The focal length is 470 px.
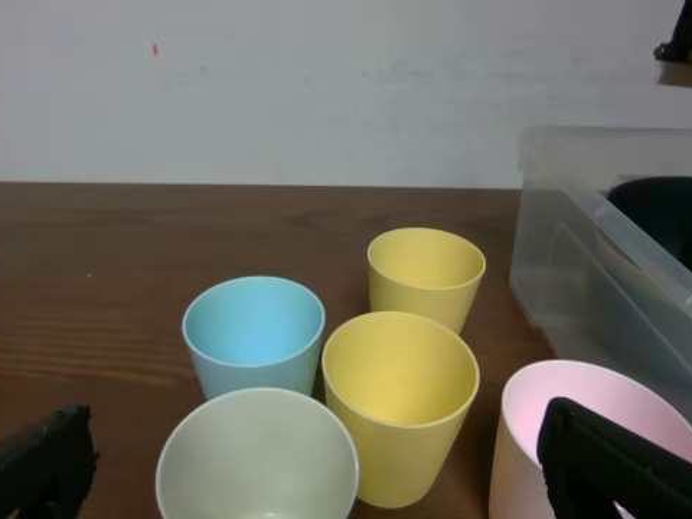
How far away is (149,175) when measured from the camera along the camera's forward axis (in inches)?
23.13

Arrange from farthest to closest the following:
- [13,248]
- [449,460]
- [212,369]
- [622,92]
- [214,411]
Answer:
[622,92]
[13,248]
[449,460]
[212,369]
[214,411]

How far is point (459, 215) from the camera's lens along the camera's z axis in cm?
55.5

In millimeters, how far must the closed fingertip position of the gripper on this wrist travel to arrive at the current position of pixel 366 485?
163

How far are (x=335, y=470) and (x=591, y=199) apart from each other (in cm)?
21.5

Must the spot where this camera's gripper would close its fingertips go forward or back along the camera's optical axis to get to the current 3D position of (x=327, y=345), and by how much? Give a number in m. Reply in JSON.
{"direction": "forward", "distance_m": 0.143}

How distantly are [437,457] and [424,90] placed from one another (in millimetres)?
433

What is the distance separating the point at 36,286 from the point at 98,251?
0.07 m

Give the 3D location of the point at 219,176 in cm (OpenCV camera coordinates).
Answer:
(-16.4, -10.7, 59.3)

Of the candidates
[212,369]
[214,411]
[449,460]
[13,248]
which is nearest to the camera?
[214,411]

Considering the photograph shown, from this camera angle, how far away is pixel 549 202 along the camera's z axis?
347 mm

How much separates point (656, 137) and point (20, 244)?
1.938 feet

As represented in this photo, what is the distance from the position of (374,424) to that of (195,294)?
0.25 meters

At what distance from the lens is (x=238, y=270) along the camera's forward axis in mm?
438

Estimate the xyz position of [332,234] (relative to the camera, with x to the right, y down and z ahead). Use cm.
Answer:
(-1.6, -2.7, 50.2)

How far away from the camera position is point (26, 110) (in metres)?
0.54

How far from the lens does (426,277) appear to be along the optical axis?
35.1 cm

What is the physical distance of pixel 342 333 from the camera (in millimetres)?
248

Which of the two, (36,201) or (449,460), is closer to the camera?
(449,460)

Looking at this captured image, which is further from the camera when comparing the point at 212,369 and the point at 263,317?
the point at 263,317

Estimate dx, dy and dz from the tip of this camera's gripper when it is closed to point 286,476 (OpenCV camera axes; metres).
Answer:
(-0.020, 0.070, 0.127)

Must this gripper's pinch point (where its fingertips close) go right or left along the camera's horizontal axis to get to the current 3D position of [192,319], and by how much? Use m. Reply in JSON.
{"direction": "left", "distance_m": 0.076}

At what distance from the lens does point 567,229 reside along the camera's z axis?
32.3cm

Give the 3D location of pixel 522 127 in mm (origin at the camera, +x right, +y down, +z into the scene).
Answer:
(209, -157, 576)

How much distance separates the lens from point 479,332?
382 mm

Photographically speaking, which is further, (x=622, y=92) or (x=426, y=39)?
(x=622, y=92)

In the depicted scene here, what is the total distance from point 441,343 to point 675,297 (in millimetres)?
103
